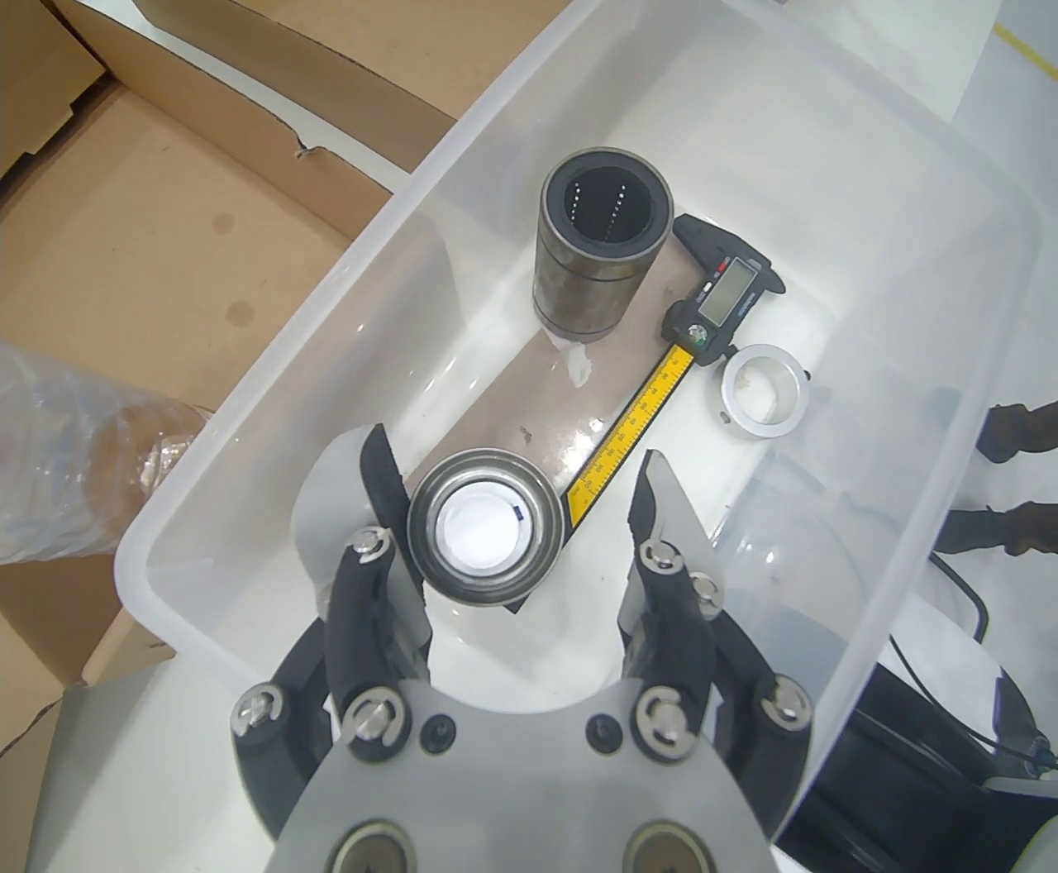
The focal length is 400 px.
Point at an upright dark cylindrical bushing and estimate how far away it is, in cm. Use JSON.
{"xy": [599, 248], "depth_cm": 14.5}
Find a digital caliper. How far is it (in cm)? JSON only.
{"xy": [719, 298], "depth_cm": 20.4}
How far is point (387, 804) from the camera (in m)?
0.051
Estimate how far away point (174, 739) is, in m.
0.184
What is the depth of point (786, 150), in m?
0.196
